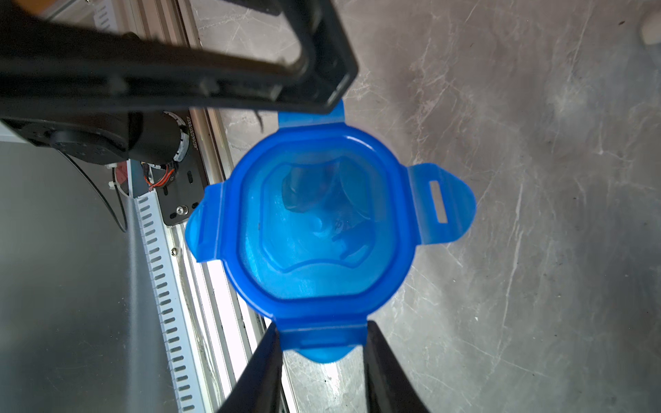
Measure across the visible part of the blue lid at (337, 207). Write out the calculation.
Physical size ≈ 8.2 cm
Endpoints: (249, 304), (389, 151)
Apparent size = √((389 − 249)² + (304 − 151)²) = 207 px
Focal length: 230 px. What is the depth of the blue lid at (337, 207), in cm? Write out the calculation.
Distance = focal length × physical size / apparent size = 230 × 8.2 / 207 = 9.1 cm
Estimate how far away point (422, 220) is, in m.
0.094
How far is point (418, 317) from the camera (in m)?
0.230
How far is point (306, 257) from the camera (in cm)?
9.0
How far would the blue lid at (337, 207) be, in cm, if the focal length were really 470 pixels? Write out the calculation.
Distance = focal length × physical size / apparent size = 470 × 8.2 / 207 = 18.6 cm
